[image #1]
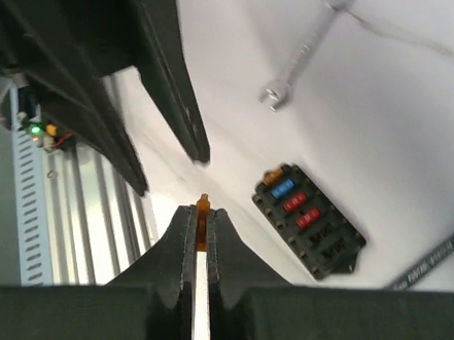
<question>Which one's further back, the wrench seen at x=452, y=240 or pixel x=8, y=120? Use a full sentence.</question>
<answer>Seen from the camera, of the wrench seen at x=452, y=240 and pixel x=8, y=120 the further one is pixel x=8, y=120.</answer>
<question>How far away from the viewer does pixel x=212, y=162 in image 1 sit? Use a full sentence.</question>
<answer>The camera sees pixel x=212, y=162 in image 1 at a depth of 40.9 centimeters.</answer>
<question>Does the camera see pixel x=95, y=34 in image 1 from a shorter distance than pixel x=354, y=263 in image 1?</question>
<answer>Yes.</answer>
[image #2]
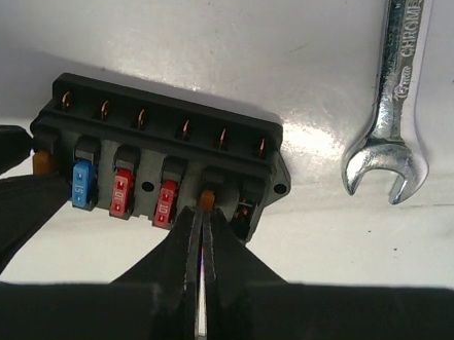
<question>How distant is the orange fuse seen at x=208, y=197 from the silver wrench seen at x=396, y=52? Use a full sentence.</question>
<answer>The segment joining the silver wrench seen at x=396, y=52 and the orange fuse seen at x=208, y=197 has a length of 8.4 centimeters.</answer>
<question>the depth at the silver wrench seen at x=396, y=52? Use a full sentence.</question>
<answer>In this image, the depth of the silver wrench seen at x=396, y=52 is roughly 14.4 centimeters.</answer>
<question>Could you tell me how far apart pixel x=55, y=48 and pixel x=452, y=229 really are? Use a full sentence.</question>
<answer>The estimated distance from pixel x=452, y=229 to pixel x=55, y=48 is 19.0 centimeters.</answer>
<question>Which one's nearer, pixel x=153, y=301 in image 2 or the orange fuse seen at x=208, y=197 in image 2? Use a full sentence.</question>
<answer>Looking at pixel x=153, y=301 in image 2 and the orange fuse seen at x=208, y=197 in image 2, what sits nearer the lens is pixel x=153, y=301 in image 2.</answer>
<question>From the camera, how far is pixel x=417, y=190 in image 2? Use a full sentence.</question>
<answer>The camera sees pixel x=417, y=190 in image 2 at a depth of 17.8 centimeters.</answer>
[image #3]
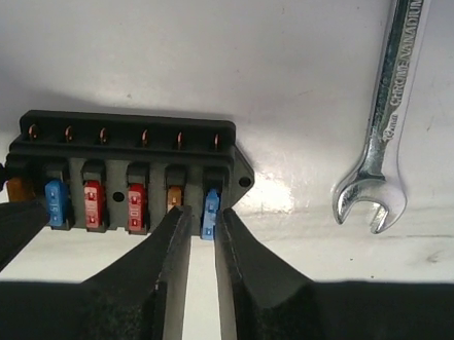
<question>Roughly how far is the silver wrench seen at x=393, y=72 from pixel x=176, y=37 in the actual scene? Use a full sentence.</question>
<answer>distance from the silver wrench seen at x=393, y=72 to pixel x=176, y=37 is roughly 9.0 centimeters</answer>
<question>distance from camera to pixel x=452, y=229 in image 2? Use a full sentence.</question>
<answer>The camera sees pixel x=452, y=229 in image 2 at a depth of 18.9 centimeters.</answer>
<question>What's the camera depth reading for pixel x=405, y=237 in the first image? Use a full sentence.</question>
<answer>The distance between the lens and pixel x=405, y=237 in the first image is 32.9 centimeters.</answer>
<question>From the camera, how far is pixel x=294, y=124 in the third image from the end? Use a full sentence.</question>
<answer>Measured from the camera, pixel x=294, y=124 in the third image from the end is 39.7 centimeters away.</answer>
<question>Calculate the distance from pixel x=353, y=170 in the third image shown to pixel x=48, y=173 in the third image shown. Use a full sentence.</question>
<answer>The segment joining pixel x=353, y=170 in the third image shown and pixel x=48, y=173 in the third image shown has a length of 13.5 centimeters.</answer>
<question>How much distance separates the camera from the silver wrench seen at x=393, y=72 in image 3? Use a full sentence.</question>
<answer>As far as I can tell, the silver wrench seen at x=393, y=72 in image 3 is 16.8 centimeters from the camera.</answer>
